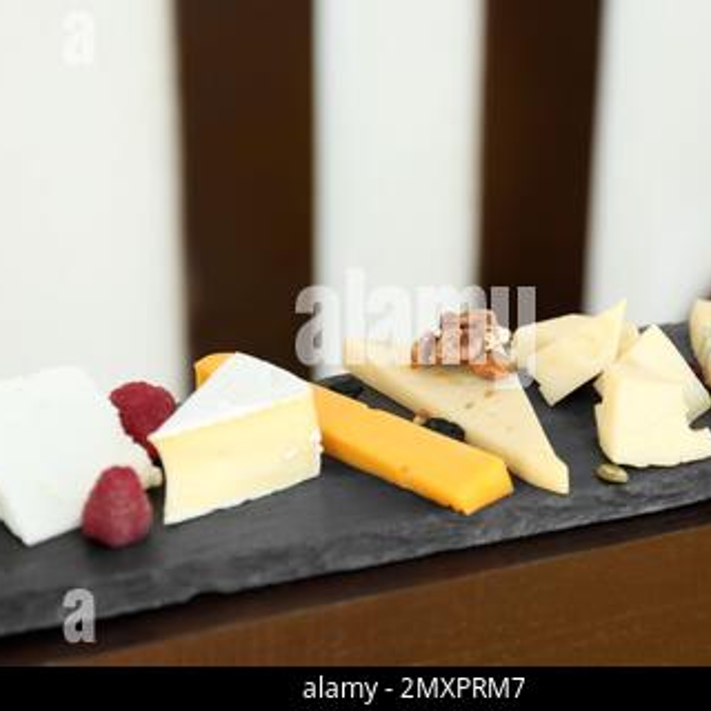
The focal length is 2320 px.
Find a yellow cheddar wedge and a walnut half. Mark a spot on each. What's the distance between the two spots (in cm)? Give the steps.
Yellow cheddar wedge: at (409, 454), depth ≈ 66.4 cm
Walnut half: at (467, 345), depth ≈ 71.5 cm
Gap across the image ≈ 3.6 cm
Depth gap = 71.5 − 66.4 = 5.1 cm
Total distance = √(gap across the image² + depth gap²) = √(3.6² + 5.1²) = 6.2 cm
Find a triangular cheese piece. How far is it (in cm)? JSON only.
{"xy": [465, 407], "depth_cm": 69.8}
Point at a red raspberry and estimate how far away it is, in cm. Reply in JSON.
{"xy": [116, 509], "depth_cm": 62.0}
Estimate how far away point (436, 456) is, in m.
0.662
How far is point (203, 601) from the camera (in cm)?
62.5
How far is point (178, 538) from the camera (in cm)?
63.2
